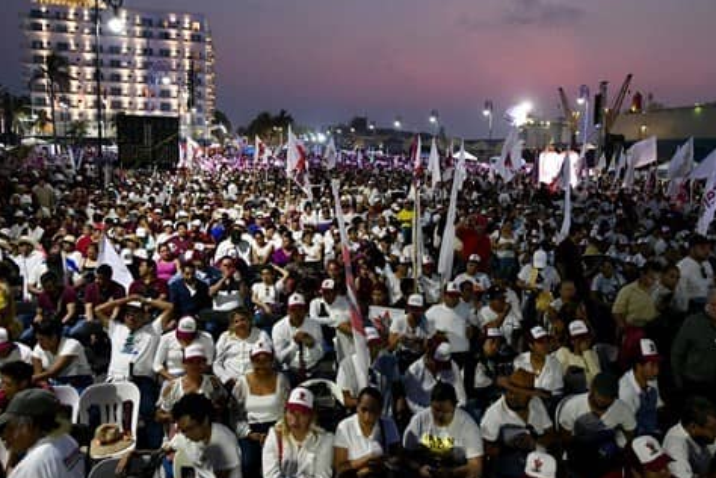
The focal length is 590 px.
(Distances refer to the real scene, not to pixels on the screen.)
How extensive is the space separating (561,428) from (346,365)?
6.52 feet

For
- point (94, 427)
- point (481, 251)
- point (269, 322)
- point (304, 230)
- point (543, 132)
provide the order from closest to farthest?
point (94, 427), point (269, 322), point (481, 251), point (304, 230), point (543, 132)

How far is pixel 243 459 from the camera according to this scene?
488 centimetres

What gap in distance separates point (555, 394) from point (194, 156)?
2888cm

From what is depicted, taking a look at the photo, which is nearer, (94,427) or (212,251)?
(94,427)

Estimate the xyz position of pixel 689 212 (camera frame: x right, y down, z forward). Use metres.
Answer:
(9.63, -0.77, 16.57)

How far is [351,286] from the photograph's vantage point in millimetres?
4737

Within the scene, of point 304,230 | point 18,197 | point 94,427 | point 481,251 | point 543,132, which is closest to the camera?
point 94,427

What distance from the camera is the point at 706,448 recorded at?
409cm

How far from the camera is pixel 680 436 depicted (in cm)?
412

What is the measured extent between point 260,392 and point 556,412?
8.46 ft

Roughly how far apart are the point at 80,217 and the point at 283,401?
1100cm

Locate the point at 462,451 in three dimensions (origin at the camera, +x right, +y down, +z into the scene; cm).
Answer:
(81, 163, 452)

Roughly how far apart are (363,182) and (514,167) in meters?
11.0

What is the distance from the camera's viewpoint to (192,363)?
512 centimetres

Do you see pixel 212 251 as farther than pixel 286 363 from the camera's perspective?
Yes

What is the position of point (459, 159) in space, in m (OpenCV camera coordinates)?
(2.19, -1.70, 12.42)

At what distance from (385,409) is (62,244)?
7.51 m

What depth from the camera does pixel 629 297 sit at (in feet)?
23.4

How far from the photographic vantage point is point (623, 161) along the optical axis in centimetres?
2201

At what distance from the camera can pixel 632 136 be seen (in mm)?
56131

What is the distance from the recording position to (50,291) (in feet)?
26.4

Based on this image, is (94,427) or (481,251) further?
(481,251)
